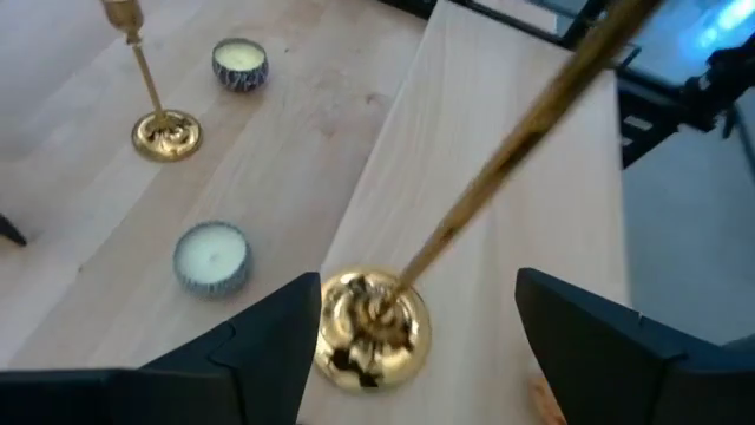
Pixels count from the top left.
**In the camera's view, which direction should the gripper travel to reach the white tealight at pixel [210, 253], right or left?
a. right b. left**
b

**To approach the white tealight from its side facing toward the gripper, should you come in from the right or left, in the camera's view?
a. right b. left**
a

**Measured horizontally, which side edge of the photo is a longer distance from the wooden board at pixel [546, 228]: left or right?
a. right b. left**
b

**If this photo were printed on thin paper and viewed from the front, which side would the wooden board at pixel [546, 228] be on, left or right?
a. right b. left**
a

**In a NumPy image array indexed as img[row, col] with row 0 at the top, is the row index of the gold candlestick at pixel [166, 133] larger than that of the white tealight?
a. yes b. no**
b

